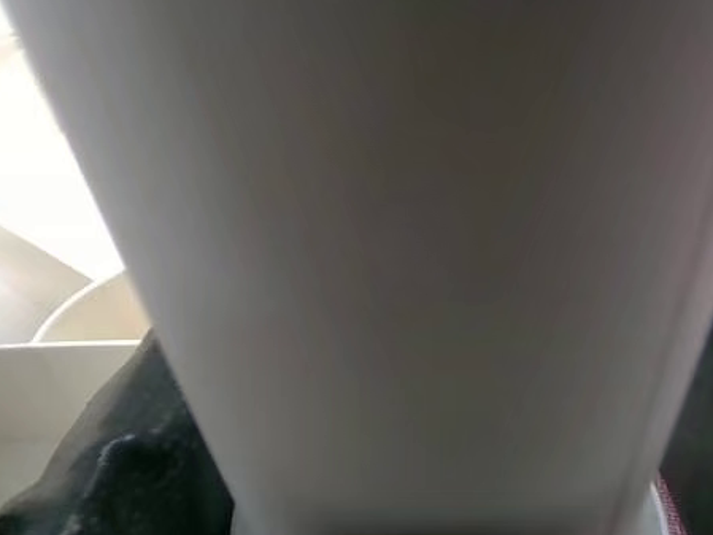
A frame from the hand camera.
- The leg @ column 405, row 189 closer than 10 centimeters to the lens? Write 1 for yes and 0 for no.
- 1
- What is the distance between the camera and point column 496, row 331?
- 6.0 centimeters
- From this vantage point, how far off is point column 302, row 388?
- 6.5 centimeters
